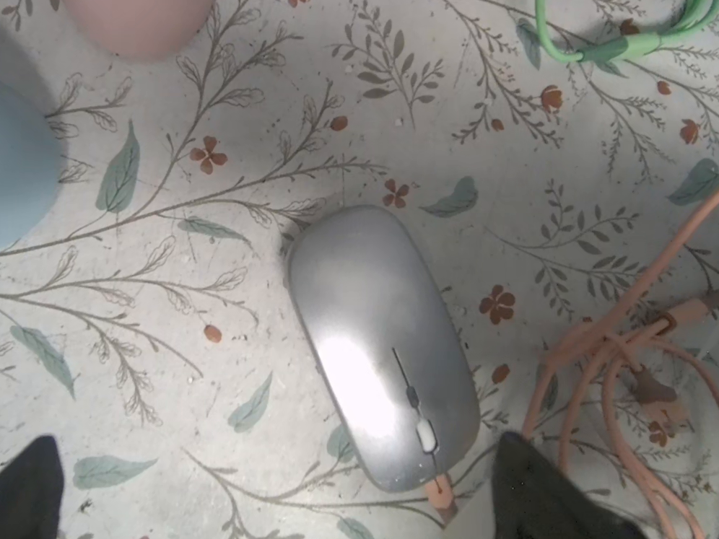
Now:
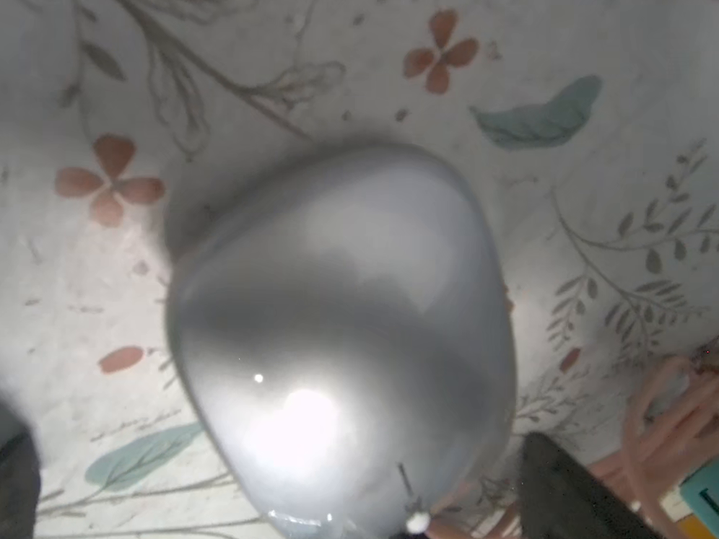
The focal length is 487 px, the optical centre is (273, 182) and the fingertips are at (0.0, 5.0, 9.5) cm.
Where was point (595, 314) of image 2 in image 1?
[577, 289]
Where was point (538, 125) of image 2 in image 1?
[455, 203]
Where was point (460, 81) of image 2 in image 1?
[409, 200]
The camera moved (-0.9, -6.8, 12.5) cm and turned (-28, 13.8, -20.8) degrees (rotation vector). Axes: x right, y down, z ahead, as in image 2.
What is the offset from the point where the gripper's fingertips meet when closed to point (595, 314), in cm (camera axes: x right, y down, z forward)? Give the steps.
In image 1: (577, 289)
Lens distortion: small
With the camera's turn undone = (577, 289) rotated by (28, -13.8, 20.8) degrees = (419, 122)
Disparity in y = 122 - 314 = -192 px
Pixels from centre = 122 - 182 = -60 px
Depth = (focal length * move down - pixels from centre * move ahead) / disparity = (487 * (-6.8) - (-60) * 12.5) / (-192) = (-3311.6 - (-750)) / (-192) = -2561.6 / (-192) = 13.3 cm
Right of the camera ≈ 8.8 cm
Down from the camera ≈ 3.4 cm
Offset = (right, down, depth) - fingertips = (8.8, 3.4, 13.3) - (0.0, 5.0, 9.5) = (8.8, -1.6, 3.8) cm
Between the fingers? no
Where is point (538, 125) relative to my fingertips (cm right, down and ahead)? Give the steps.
In image 1: (455, 203)
Lens distortion: small
With the camera's turn undone = (455, 203) rotated by (28, -13.8, 20.8) degrees = (364, 7)
Disparity in x = 364 - 538 = -174 px
Pixels from centre = 364 - 273 = 91 px
Depth = (focal length * move right - pixels from centre * move ahead) / disparity = (487 * (-0.9) - 91 * 12.5) / (-174) = (-438.3 - 1137.5) / (-174) = -1575.8 / (-174) = 9.1 cm
Right of the camera = (x - centre x) * depth / focal length = (538 - 273) * 9.1 / 487 = 5.0 cm
Down from the camera = (y - centre y) * depth / focal length = (125 - 182) * 9.1 / 487 = -1.1 cm
Offset = (right, down, depth) - fingertips = (5.0, -1.1, 9.1) - (0.0, 5.0, 9.5) = (5.0, -6.1, -0.4) cm
Between the fingers? no
